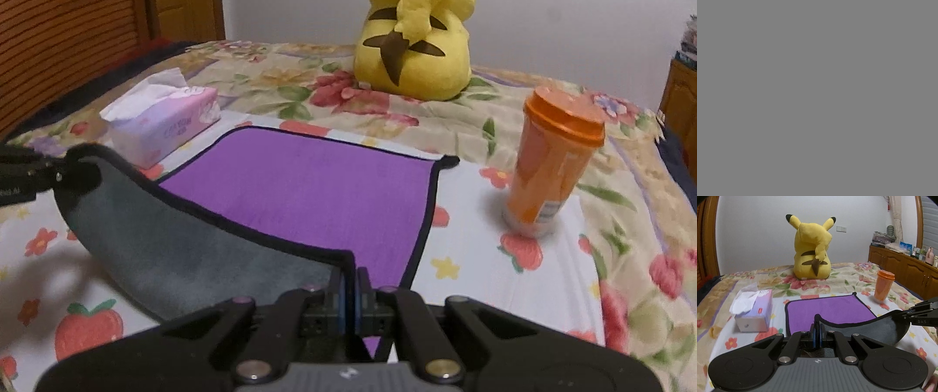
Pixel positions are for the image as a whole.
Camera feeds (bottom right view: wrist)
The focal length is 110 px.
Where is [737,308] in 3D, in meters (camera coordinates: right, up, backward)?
(-0.212, -0.020, -0.233)

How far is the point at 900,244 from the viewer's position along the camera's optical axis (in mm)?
1245

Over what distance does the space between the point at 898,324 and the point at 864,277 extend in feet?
2.035

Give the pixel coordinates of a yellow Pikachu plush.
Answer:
(812, 253)

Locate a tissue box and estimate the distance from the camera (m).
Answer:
(753,310), 0.251 m

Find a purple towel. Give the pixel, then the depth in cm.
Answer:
(826, 309), 37.5 cm

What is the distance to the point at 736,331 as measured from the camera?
0.822ft

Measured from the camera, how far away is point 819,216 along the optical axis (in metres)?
1.277

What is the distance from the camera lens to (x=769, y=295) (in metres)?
0.333

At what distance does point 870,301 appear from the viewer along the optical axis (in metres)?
0.448

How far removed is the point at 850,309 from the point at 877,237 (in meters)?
1.785

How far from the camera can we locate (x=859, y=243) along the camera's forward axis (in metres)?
1.636

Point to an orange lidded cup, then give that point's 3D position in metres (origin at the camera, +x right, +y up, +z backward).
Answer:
(883, 286), at (0.261, 0.057, -0.398)

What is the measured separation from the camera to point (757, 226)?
1111 mm

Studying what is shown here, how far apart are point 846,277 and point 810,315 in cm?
47.8

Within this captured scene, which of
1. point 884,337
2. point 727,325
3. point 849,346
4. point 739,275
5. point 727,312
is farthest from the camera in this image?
point 739,275

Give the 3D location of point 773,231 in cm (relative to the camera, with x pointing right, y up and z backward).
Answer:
(-62.1, 94.0, -122.5)

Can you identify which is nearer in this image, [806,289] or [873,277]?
[806,289]

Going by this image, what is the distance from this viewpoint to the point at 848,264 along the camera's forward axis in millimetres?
967

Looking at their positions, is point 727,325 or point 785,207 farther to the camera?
point 785,207

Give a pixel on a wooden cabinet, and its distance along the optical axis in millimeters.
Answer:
(907,268), 1044 millimeters

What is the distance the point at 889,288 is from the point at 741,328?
0.540m
